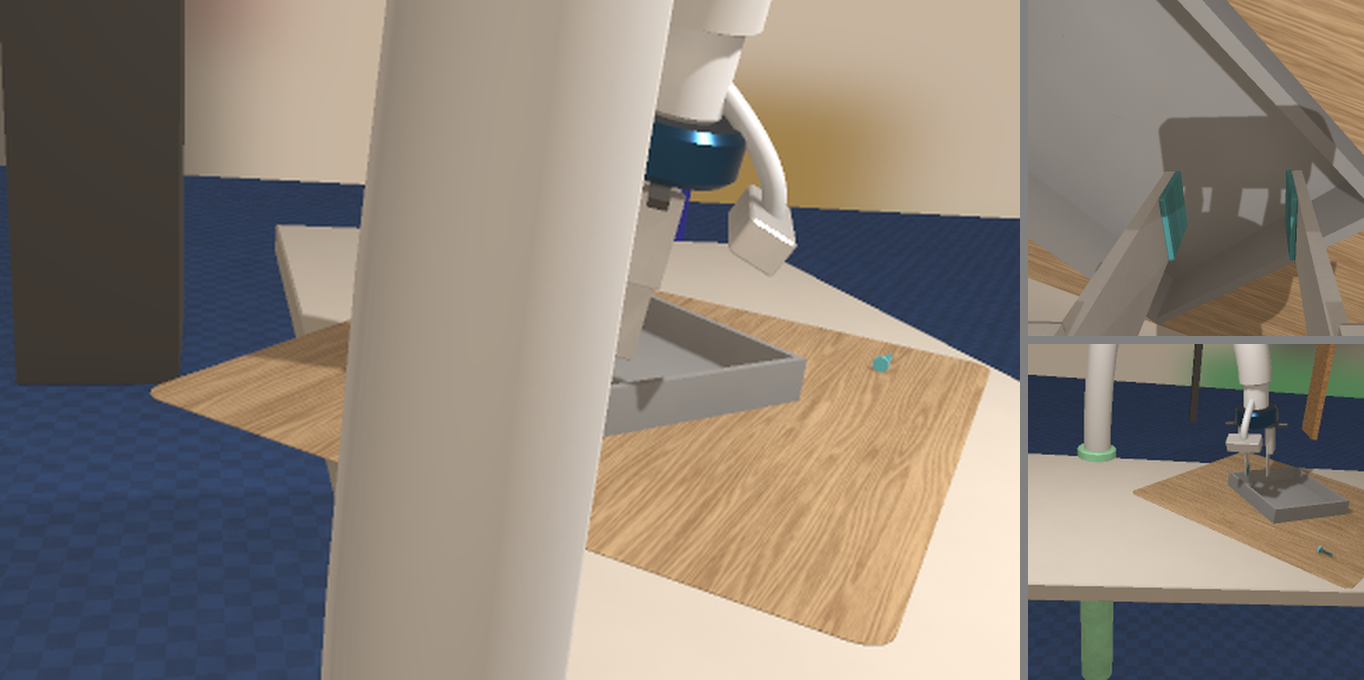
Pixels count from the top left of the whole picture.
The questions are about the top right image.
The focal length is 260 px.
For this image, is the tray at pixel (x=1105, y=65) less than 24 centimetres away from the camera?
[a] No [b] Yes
b

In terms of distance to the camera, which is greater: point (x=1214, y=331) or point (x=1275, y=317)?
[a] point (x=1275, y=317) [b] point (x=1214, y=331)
b

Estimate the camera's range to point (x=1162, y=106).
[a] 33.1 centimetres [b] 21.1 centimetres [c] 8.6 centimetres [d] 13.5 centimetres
d

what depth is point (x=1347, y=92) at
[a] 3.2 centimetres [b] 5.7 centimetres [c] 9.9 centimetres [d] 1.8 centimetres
c

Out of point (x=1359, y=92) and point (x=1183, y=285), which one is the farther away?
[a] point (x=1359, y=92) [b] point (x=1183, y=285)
b

